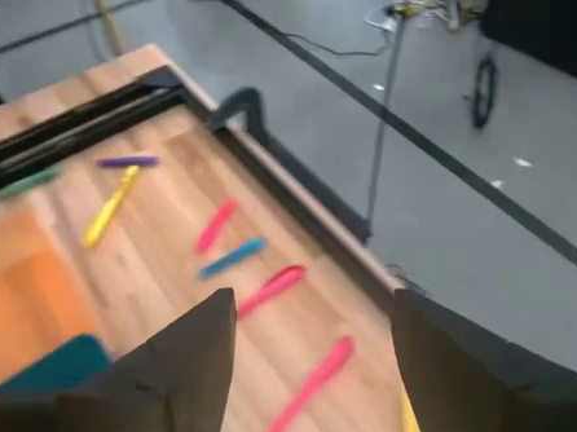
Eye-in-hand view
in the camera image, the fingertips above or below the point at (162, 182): below
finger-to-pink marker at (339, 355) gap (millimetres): 342
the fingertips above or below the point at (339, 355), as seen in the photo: above
